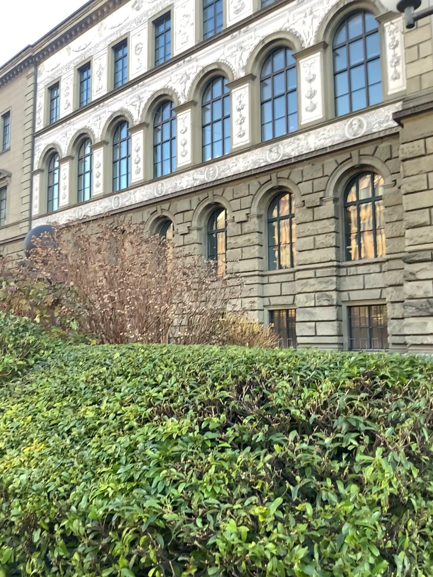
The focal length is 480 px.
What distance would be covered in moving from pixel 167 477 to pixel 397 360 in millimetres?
1638

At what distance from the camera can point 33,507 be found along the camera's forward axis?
2.82 metres

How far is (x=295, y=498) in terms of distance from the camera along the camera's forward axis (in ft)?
6.82

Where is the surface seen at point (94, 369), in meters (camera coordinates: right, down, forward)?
(-1.04, 0.75, 4.12)

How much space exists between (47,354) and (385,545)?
12.7 ft

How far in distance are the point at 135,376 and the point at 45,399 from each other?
2.51 feet

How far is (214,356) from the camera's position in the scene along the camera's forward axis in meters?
4.00

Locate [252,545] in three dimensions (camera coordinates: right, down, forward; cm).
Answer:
(15, 105, 191)

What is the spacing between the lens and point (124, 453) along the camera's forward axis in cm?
286

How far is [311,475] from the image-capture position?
2.18 m

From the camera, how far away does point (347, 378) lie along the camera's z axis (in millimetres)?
2996

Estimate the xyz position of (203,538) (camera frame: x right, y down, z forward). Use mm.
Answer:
(-54, 1109, 2070)

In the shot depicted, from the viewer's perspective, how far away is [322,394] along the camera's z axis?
109 inches

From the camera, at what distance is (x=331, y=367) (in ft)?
10.6

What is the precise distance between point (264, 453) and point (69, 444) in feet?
4.76

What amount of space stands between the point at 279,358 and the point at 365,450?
149 centimetres

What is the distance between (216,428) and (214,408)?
0.24 metres

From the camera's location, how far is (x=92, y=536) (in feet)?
8.27
